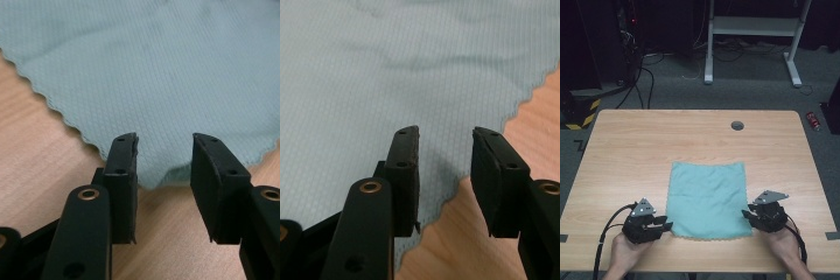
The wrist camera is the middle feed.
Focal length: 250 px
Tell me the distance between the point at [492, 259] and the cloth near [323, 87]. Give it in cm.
Somewhere around 12.3 cm.

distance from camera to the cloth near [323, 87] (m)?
Around 0.144 m.

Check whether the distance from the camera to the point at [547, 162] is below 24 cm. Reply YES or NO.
YES

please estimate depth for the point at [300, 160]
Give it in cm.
Estimated at 12.7 cm.

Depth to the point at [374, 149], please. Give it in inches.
5.0 in.

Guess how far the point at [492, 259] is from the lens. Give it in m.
Depth: 0.105 m.

